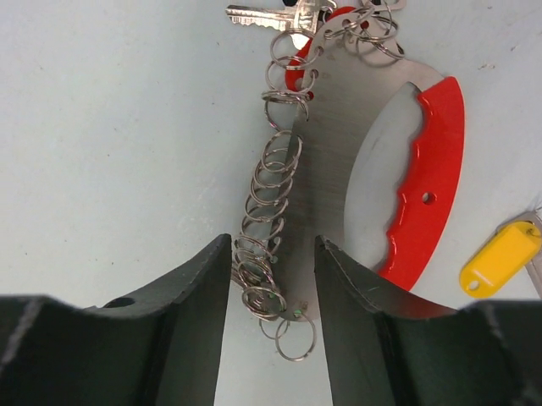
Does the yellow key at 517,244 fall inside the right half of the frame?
yes
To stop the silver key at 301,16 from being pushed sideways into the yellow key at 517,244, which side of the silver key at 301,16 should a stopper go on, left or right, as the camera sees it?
right
